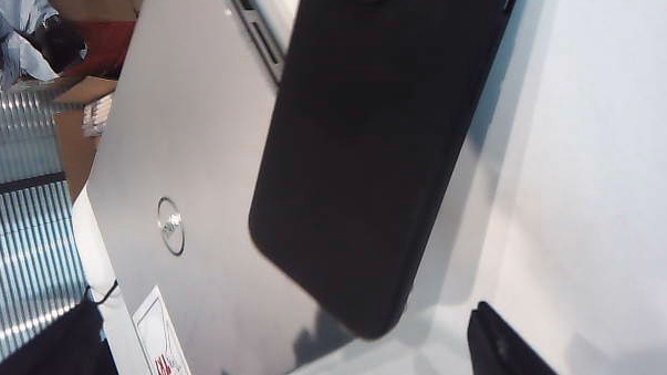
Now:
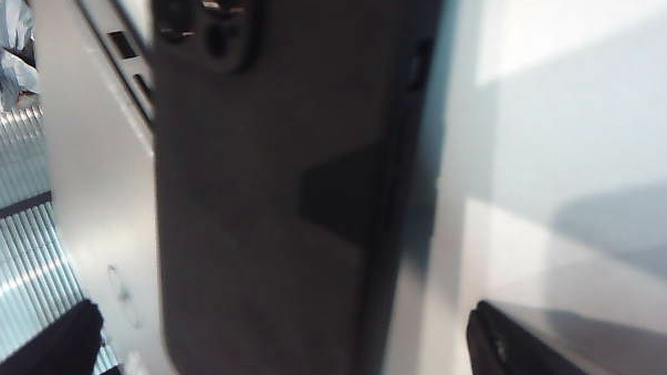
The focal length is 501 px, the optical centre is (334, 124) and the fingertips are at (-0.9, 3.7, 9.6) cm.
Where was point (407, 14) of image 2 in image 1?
out of view
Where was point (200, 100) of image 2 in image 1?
[342, 24]
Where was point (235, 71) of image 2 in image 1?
[379, 1]
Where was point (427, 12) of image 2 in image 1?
out of view
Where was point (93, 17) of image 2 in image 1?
out of view
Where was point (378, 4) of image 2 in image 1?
out of view
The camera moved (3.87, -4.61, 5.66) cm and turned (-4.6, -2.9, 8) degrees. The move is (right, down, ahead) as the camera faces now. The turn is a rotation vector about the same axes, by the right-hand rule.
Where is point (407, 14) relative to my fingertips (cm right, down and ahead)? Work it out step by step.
Same point in image 1: out of view, so can't triangulate
Depth ≈ 8.1 cm
Right of the camera = (x − centre x) × depth / focal length = (407 − 334) × 8.1 / 501 = 1.2 cm
Down from the camera = (y − centre y) × depth / focal length = (14 − 124) × 8.1 / 501 = -1.8 cm
Offset = (right, down, depth) − fingertips = (1.2, -1.8, 8.1) − (-0.9, 3.7, 9.6) = (2.1, -5.5, -1.5) cm
Between the fingers? no
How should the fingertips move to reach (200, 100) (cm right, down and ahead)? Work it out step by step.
Same point in image 1: (342, 24)
Lens distortion: small
Corrected for the turn = (342, 24) rotated by (4.6, 2.9, -8) degrees = (351, -21)
Parallax in x = 351 − 200 = 151 px
Pixels from centre = 351 − 334 = 17 px
Depth = (focal length × move right − pixels from centre × move ahead) / parallax = (501 × 3.87 − 17 × 5.66) / 151 = (1938.87 − 96.22) / 151 = 1842.65 / 151 = 12.2 cm
Right of the camera = (x − centre x) × depth / focal length = (200 − 334) × 12.2 / 501 = -3.3 cm
Down from the camera = (y − centre y) × depth / focal length = (100 − 124) × 12.2 / 501 = -0.6 cm
Offset = (right, down, depth) − fingertips = (-3.3, -0.6, 12.2) − (-0.9, 3.7, 9.6) = (-2.4, -4.3, 2.6) cm
Between the fingers? no
